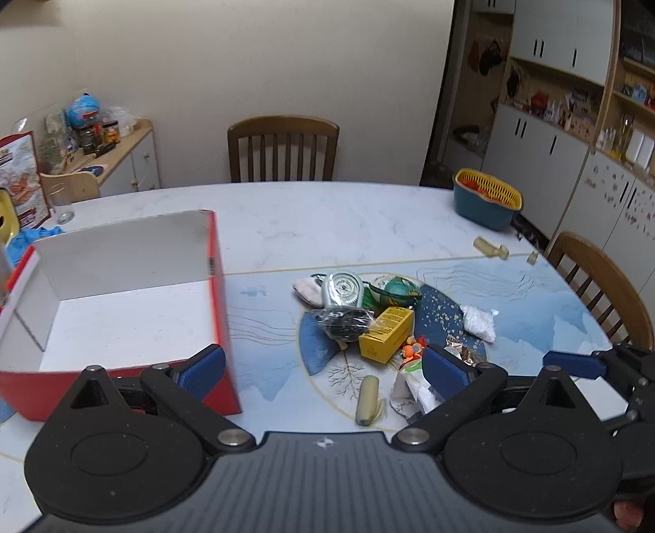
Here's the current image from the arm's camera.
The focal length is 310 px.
* **distance from camera to the spot at pixel x=66, y=220:** 494 millimeters.
* **depth at the spot at pixel x=411, y=147:** 1379 millimeters.
* **Euclidean the spot at pixel x=120, y=108–the spot at pixel x=496, y=346:** 1362 millimeters.
